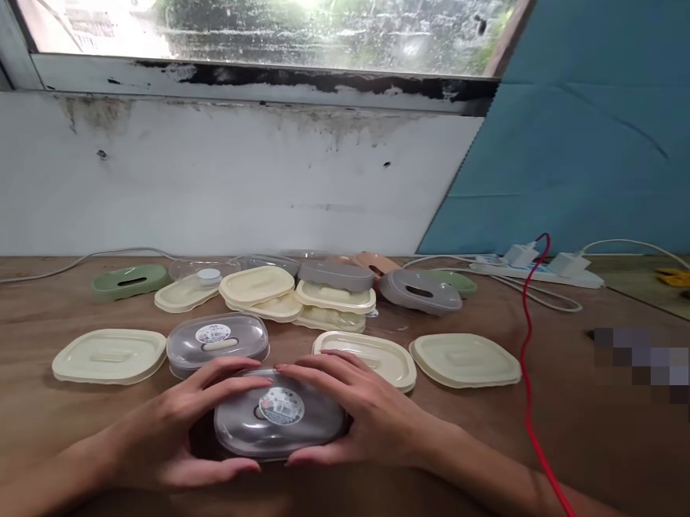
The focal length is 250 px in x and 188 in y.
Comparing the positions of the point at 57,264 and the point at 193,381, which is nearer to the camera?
the point at 193,381

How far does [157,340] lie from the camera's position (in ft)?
0.994

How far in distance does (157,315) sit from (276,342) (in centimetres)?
21.7

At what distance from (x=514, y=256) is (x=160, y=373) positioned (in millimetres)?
792

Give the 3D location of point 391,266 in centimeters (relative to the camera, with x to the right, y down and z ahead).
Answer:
(9.6, 2.3, 59.8)

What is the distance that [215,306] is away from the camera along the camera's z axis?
406mm

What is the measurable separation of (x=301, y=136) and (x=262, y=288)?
38.8cm

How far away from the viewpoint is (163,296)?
1.281ft

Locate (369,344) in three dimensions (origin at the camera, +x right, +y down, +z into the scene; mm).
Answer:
(32, 166, 390)

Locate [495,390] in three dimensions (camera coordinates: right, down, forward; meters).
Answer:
(0.184, 0.225, 0.391)

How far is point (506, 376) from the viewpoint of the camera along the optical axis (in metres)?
0.402

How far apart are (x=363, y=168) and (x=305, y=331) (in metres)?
0.444

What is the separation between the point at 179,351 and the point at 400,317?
0.360 meters

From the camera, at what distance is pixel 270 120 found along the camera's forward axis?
43.0 centimetres

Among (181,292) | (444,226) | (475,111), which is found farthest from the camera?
(444,226)

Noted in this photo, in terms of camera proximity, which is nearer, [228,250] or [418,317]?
[418,317]

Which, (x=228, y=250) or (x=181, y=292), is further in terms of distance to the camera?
(x=228, y=250)

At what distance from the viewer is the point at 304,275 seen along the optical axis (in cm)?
45.4

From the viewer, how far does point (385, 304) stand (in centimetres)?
49.5

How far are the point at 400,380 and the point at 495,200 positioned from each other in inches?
23.69

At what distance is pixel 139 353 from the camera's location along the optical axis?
0.287 metres

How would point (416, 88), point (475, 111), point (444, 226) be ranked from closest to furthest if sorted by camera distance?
point (416, 88), point (475, 111), point (444, 226)

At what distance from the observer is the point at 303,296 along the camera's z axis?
0.420 m
